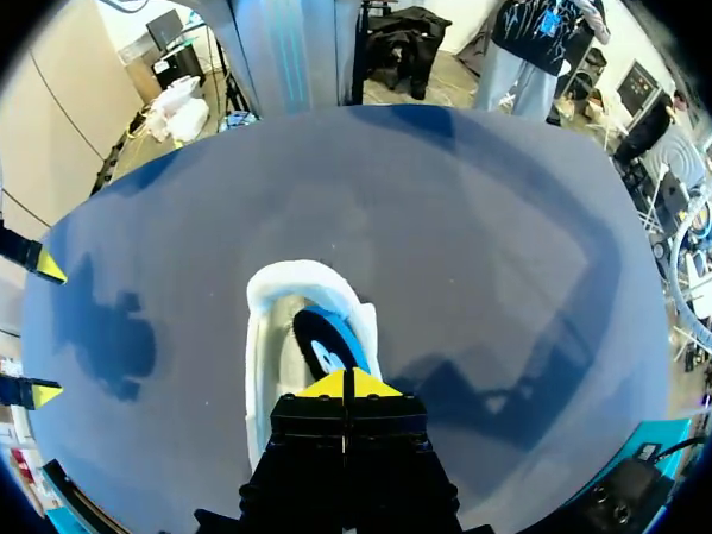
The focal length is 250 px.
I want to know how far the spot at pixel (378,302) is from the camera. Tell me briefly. About 222 mm from the camera.
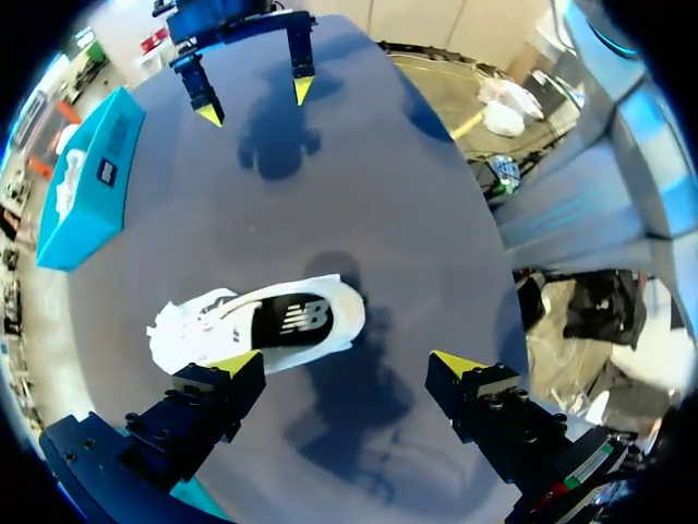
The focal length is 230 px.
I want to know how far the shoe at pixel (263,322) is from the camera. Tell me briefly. About 240 mm from the camera.
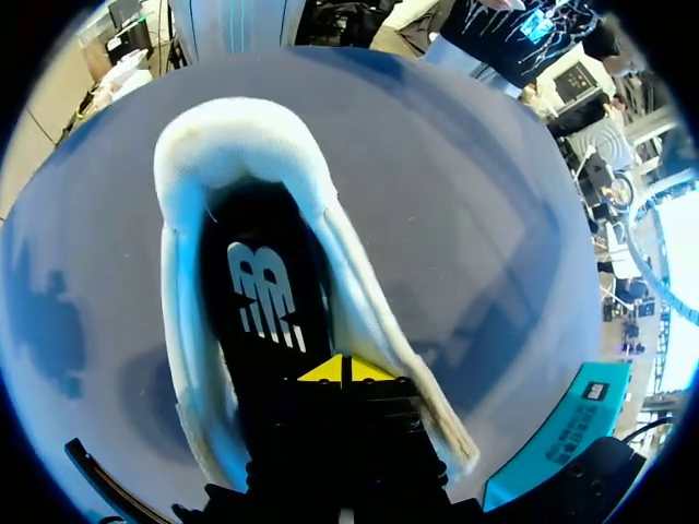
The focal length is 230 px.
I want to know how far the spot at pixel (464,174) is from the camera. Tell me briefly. About 216 mm from the camera.
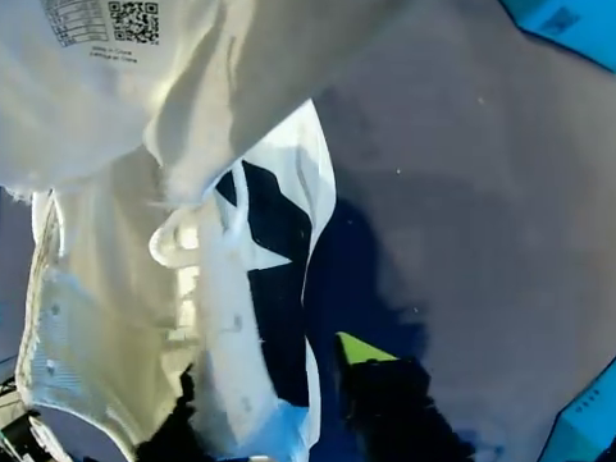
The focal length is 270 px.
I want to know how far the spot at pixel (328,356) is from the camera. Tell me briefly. About 147 mm from the camera.
